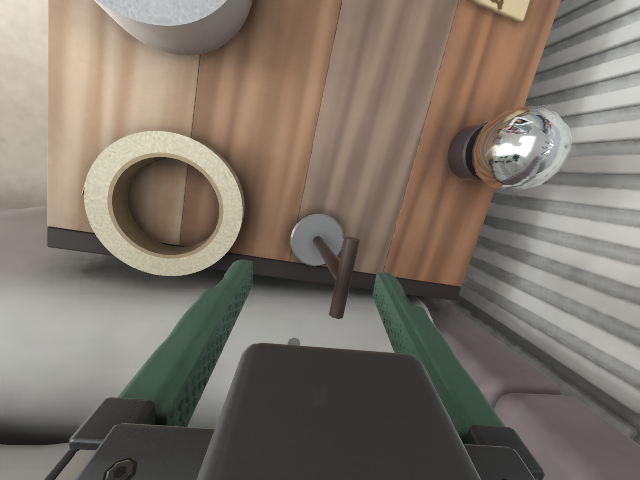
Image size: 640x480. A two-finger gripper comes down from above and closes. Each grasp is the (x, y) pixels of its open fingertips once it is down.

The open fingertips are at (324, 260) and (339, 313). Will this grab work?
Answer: No

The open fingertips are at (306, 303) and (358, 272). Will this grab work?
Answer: Yes

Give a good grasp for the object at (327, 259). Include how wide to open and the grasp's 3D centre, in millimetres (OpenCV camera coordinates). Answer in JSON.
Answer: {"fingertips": [[289, 285], [377, 242]], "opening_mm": 71, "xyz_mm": [10, 17, 200]}

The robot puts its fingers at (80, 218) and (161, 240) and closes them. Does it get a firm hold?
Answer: No

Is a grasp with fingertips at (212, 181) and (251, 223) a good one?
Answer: No

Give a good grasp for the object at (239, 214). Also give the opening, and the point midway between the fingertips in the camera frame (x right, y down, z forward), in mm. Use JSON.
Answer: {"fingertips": [[129, 123], [159, 176]], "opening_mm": 43, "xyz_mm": [-138, -70, 220]}

